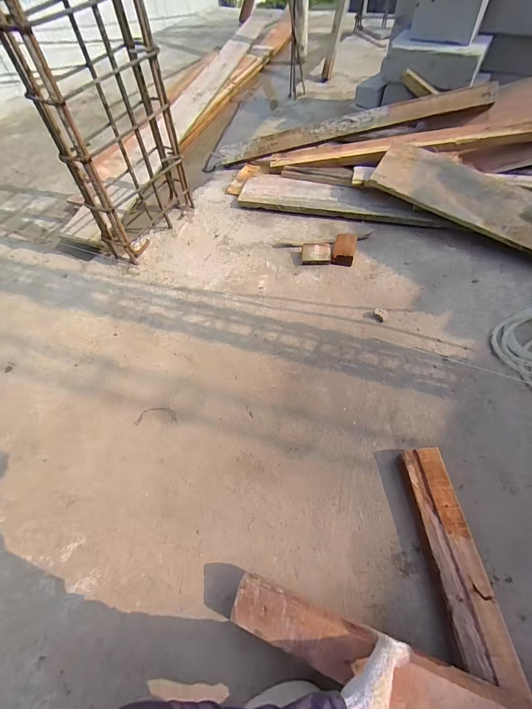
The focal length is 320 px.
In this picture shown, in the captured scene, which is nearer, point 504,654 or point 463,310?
point 504,654

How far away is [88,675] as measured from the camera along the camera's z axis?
47.3 centimetres

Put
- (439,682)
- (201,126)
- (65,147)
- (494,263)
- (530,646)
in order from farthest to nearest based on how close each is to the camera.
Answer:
(201,126) → (494,263) → (65,147) → (530,646) → (439,682)

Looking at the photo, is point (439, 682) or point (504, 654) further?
point (504, 654)

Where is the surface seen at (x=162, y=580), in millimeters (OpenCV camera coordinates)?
(-171, 377, 532)

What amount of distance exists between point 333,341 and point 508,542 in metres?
0.489

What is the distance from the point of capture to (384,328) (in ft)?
2.612

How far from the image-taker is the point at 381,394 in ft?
2.294

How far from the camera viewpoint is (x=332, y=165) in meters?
1.109

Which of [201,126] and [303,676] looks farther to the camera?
[201,126]

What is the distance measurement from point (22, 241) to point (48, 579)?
968 millimetres

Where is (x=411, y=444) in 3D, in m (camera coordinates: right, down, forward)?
(0.289, 0.179, 0.638)

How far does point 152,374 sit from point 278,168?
895 millimetres

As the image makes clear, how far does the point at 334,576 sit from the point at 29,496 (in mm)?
581

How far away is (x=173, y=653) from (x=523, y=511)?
0.618 meters

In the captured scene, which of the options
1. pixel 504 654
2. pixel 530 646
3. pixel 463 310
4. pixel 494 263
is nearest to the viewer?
pixel 504 654

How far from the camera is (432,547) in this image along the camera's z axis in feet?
1.669

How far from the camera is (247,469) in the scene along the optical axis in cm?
62.3

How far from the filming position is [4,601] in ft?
1.728

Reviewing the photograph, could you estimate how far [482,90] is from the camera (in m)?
0.995

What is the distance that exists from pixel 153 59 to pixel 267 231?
490mm

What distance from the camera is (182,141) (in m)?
1.306

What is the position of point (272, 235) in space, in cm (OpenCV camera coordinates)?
(2.0, -37.8, 101.3)
